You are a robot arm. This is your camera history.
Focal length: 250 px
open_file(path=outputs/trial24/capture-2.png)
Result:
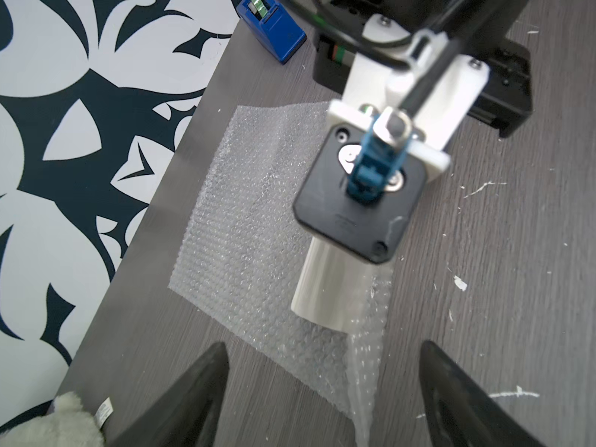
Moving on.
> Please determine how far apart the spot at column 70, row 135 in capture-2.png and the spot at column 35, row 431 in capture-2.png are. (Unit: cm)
I'd say 43.6 cm.
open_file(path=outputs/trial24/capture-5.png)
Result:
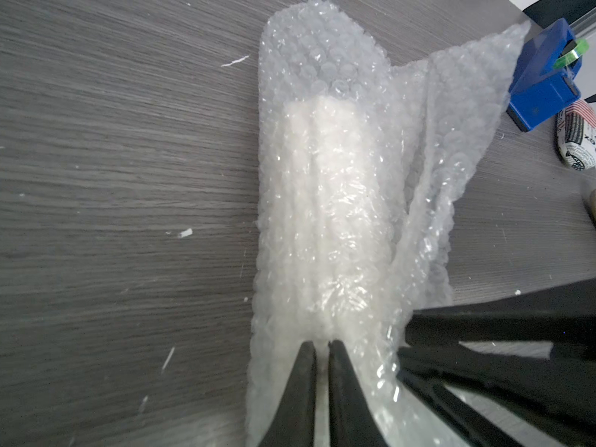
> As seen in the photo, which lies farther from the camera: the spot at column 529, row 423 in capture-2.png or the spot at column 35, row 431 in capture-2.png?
The spot at column 35, row 431 in capture-2.png is the farther one.
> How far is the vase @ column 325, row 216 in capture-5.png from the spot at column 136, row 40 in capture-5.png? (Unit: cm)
Estimated: 14.5 cm.
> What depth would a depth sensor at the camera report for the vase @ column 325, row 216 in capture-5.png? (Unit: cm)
Looks like 10.8 cm.
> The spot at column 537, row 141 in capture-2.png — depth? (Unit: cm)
Approximately 18.4 cm.
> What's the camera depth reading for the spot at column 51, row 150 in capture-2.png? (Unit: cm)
47.8 cm from the camera.
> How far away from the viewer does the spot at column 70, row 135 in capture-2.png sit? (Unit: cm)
Depth: 49.4 cm.
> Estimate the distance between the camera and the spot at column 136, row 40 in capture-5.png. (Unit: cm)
Somewhere near 14.7 cm.
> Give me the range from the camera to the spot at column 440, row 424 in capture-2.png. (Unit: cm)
Approximately 7.9 cm.
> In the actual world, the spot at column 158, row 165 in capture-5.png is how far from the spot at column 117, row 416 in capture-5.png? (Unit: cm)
Estimated: 10.8 cm.
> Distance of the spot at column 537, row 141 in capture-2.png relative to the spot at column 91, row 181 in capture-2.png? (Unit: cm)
Somewhere around 68.7 cm.
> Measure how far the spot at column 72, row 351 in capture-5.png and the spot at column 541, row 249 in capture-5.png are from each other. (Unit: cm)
Just about 43.2 cm.
